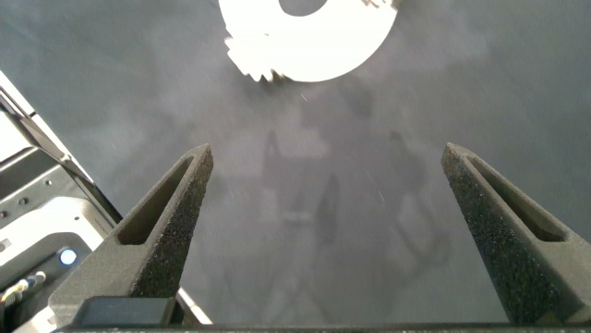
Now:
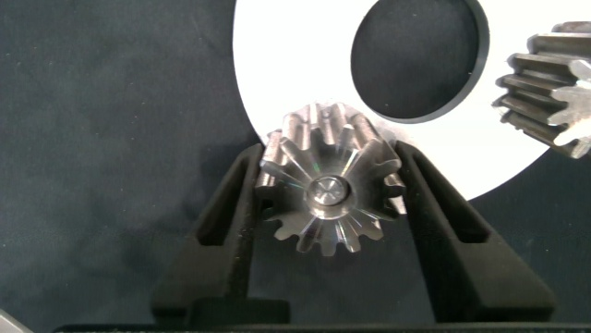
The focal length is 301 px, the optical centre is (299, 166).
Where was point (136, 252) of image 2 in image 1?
[180, 140]
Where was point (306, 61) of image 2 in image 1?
out of view
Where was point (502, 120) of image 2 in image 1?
[357, 6]
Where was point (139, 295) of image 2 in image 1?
hidden
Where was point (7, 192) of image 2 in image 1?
[117, 110]
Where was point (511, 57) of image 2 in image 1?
out of view
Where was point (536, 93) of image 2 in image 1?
out of view
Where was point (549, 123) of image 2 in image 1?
out of view
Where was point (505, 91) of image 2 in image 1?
out of view
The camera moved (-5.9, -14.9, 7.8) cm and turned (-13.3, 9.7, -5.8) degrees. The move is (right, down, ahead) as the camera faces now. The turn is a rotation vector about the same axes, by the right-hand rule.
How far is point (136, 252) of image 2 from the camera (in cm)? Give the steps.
In image 1: (180, 140)
Lens distortion: small
Without the rotation = (180, 140) rotated by (13.3, -9.7, 5.8) degrees = (115, 44)
Shift in y = 44 - 252 = -208 px
Pixels from centre = 44 - 166 = -122 px
Depth = (focal length × move down - pixels from centre × move ahead) / shift = (301 × (-14.9) - (-122) × 7.8) / (-208) = (-4484.9 - (-951.6)) / (-208) = -3533.3 / (-208) = 17.0 cm
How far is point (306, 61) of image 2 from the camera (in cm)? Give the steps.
In image 1: out of view, so can't triangulate
Depth ≈ 11.4 cm
